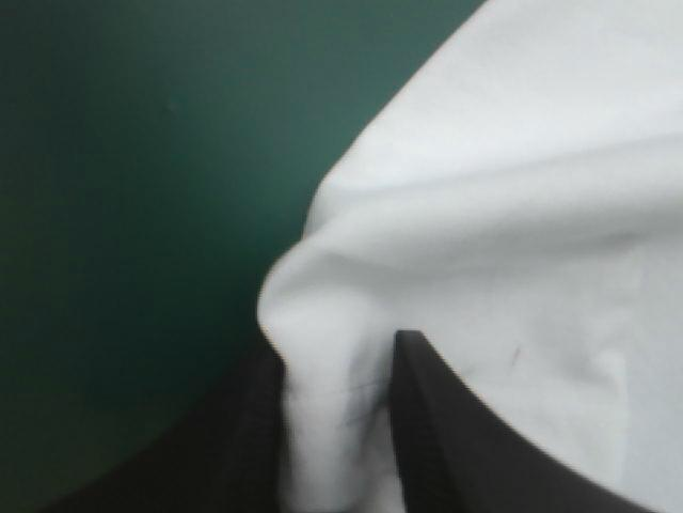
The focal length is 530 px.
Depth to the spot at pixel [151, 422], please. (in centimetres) 12.3 centimeters
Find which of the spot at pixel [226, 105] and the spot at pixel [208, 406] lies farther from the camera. The spot at pixel [226, 105]
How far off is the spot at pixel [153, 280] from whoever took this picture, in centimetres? 12.4 centimeters
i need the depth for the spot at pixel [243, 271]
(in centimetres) 12.5 centimeters
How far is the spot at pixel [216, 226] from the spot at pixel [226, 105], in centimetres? 2.9 centimeters
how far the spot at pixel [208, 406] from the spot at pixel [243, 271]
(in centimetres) 4.4 centimeters
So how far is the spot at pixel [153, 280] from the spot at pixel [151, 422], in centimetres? 3.3 centimeters
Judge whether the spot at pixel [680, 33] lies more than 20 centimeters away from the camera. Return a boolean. False
